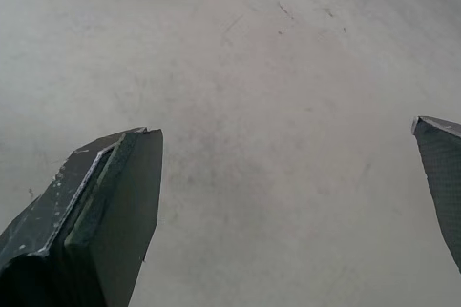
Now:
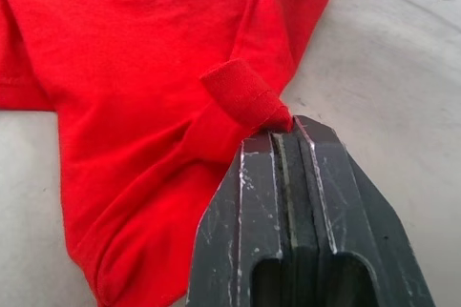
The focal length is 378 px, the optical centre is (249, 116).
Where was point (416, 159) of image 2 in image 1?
[421, 88]
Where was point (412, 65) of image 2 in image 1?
[432, 8]
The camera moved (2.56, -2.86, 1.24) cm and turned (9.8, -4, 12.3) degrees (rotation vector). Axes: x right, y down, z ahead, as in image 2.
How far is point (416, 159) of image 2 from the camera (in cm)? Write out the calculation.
Same point in image 1: (421, 88)
Lens distortion: small
Corrected for the turn = (421, 88) rotated by (-9.8, 4, -12.3) degrees = (449, 112)
Shift in y = 112 - 159 = -47 px
Pixels from centre = 112 - 116 = -4 px
Depth = (focal length * move down - pixels from centre * move ahead) / shift = (378 * (-2.86) - (-4) * 1.24) / (-47) = (-1081.08 - (-4.96)) / (-47) = -1076.12 / (-47) = 22.9 cm
